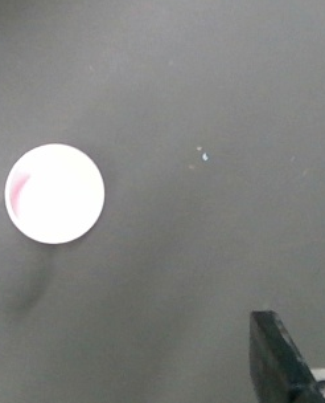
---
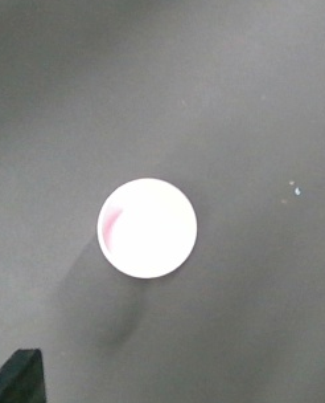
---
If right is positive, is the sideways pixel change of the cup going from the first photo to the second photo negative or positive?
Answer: Positive.
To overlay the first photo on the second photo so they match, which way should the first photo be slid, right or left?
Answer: Right.
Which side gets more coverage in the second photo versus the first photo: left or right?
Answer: Left.
